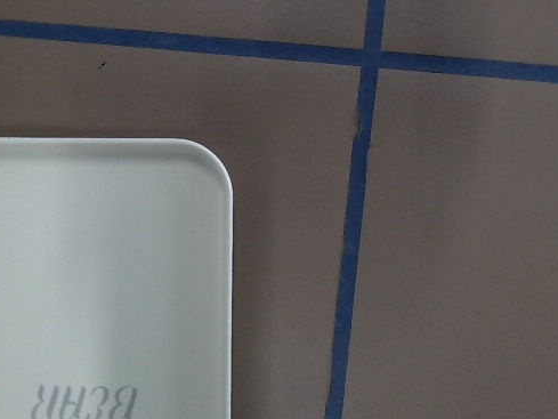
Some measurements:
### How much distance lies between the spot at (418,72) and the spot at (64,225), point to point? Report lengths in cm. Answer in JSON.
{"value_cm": 23.0}

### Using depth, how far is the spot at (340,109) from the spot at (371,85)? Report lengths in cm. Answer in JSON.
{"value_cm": 2.3}

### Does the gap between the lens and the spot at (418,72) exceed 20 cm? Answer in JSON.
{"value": true}

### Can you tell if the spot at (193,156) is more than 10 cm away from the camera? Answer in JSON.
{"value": true}

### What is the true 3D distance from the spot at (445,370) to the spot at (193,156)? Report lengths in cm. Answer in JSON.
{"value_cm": 19.7}

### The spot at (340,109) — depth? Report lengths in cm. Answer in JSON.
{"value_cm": 31.1}

